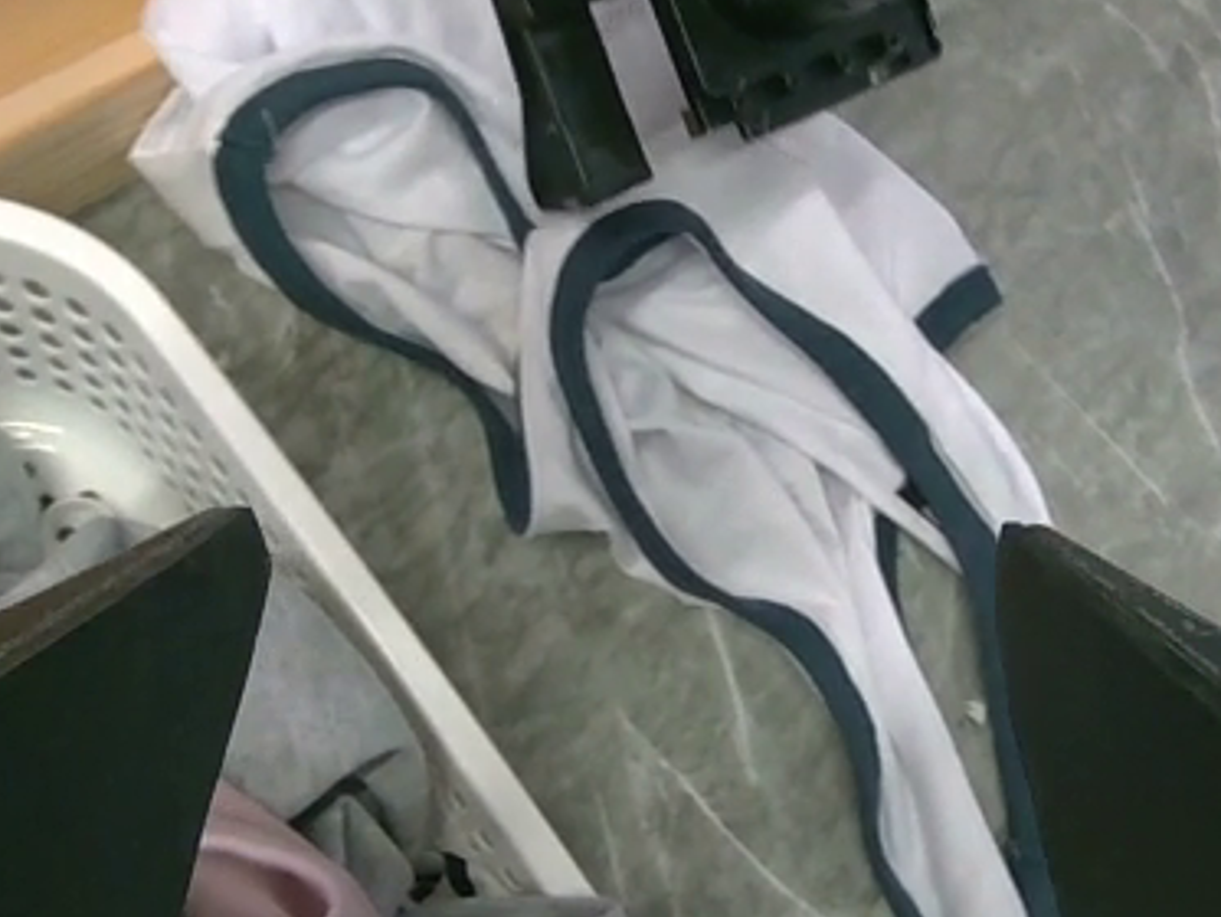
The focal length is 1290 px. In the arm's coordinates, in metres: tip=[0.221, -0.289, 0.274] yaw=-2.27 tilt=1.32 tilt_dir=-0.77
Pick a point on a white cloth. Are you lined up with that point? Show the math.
White cloth: pixel (698, 355)
Where the gripper would land if lowered vertically: (464, 761)
Error right in the image ≈ 0.072 m
Error up in the image ≈ 0.144 m
Image right, in the arm's axes = (cos(yaw), sin(yaw)) = (cos(-2.27), sin(-2.27)) = (-0.644, -0.765)
Image up, in the arm's axes = (-sin(yaw), cos(yaw)) = (0.765, -0.644)
Move = error right × image right + error up × image up = 0.072 × (-0.644, -0.765) + 0.144 × (0.765, -0.644) = (0.064, -0.148) m
New position = tip + move = (0.221, -0.289) + (0.064, -0.148) = (0.285, -0.437) m
Length of the move = √(0.064² + (-0.148)²) = 0.161 m
Lined up (within 0.02 m)? 0.161 ≥ 0.02, so no
